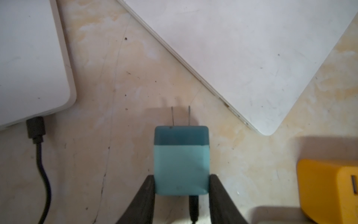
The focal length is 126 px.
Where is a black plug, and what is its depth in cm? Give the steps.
Pixel: (35, 127)
Edges: (34, 117), (38, 143)
Size in the image = sqrt((38 - 34)**2 + (143 - 117)**2) = 26 px
Actual size ~ 2.0 cm
Distance = focal length * actual size / size in the image = 126 * 2.0 / 26 = 9.7 cm
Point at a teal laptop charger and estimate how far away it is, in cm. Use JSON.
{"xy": [181, 161], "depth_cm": 8.8}
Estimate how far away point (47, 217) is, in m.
0.099
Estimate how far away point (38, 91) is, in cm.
10.0
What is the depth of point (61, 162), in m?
0.106
